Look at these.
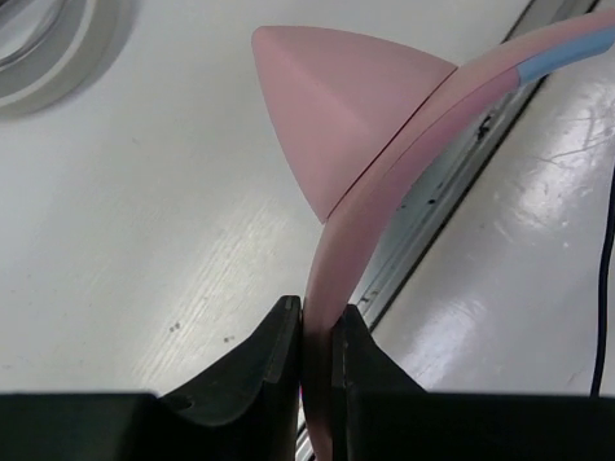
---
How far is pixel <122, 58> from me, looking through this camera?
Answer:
Depth: 393mm.
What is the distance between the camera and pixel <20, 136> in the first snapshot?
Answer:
396mm.
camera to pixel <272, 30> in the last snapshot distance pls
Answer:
It's roughly 128mm from the lens.
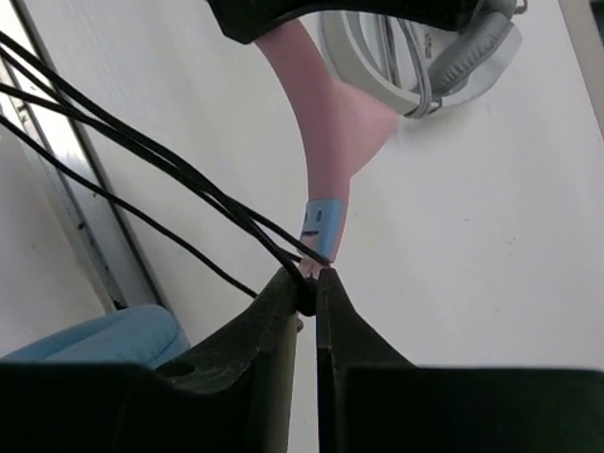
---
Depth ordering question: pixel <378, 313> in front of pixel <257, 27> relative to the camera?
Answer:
No.
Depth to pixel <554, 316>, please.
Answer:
About 636mm from the camera.
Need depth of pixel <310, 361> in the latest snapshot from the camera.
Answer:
Looks like 79mm.
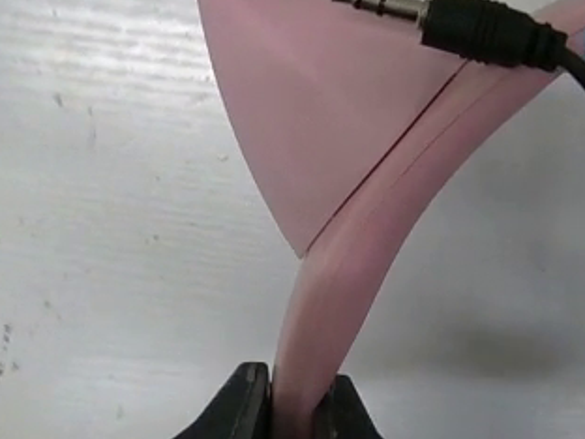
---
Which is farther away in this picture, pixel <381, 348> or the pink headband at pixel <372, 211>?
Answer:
Pixel <381, 348>, by depth.
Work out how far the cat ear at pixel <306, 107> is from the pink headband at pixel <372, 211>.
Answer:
Around 21mm.
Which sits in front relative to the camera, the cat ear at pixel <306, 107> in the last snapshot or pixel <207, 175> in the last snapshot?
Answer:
Closer: the cat ear at pixel <306, 107> in the last snapshot
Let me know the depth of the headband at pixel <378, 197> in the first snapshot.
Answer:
Depth: 113mm.
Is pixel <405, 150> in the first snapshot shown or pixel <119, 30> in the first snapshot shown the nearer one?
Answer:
Pixel <405, 150> in the first snapshot shown is nearer.
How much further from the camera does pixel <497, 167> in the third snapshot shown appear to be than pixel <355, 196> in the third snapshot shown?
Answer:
131mm, approximately.
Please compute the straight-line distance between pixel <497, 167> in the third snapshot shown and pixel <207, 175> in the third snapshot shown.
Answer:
approx 99mm
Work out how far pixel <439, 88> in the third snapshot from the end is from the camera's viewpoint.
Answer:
Around 114mm.
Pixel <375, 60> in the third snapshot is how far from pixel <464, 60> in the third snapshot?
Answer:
Around 14mm, point to point.
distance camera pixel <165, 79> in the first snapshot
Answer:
Roughly 391mm from the viewpoint.
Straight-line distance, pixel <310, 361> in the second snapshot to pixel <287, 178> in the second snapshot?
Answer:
approx 375mm
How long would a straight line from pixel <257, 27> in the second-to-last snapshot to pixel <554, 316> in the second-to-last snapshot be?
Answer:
Around 607mm, point to point.
